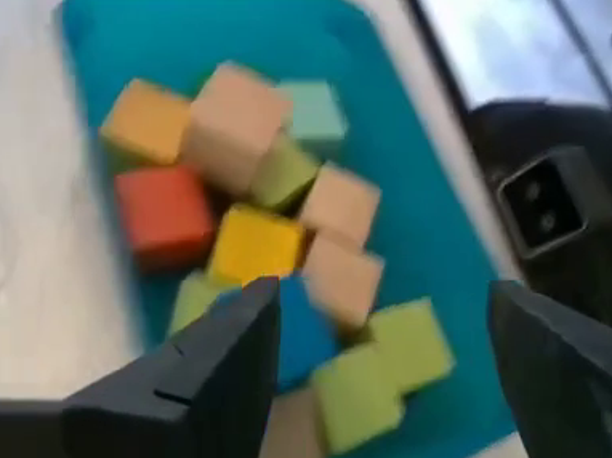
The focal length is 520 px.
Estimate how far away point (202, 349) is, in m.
0.072
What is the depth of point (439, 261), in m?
0.224
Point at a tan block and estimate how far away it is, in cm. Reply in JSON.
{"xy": [342, 271], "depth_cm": 21.1}
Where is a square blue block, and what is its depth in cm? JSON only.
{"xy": [316, 124], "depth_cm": 23.6}
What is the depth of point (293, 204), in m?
0.229
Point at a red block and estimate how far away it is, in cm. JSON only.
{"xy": [161, 192], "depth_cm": 19.4}
